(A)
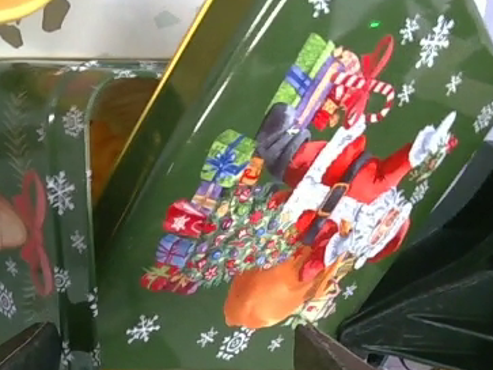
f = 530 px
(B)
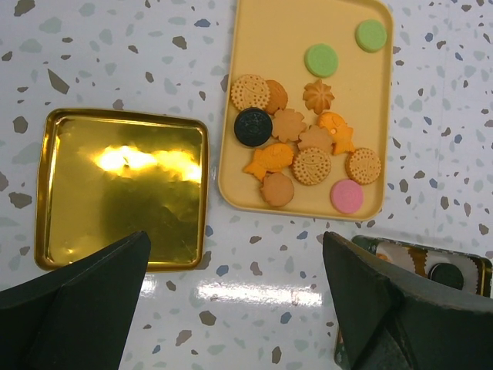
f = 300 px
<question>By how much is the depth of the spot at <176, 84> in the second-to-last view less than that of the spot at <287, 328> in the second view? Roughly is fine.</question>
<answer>0.23 m</answer>
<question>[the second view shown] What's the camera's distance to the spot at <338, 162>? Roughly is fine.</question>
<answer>0.39 m</answer>
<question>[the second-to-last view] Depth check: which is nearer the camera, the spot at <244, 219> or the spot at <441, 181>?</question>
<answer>the spot at <244, 219></answer>
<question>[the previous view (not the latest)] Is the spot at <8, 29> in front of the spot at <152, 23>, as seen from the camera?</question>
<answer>yes</answer>
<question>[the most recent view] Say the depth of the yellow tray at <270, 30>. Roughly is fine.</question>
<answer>0.39 m</answer>
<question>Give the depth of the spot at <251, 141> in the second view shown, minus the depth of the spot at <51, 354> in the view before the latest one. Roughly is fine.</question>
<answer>0.23 m</answer>
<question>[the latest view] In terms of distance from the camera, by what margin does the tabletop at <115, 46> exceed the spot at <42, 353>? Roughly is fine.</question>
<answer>0.28 m</answer>
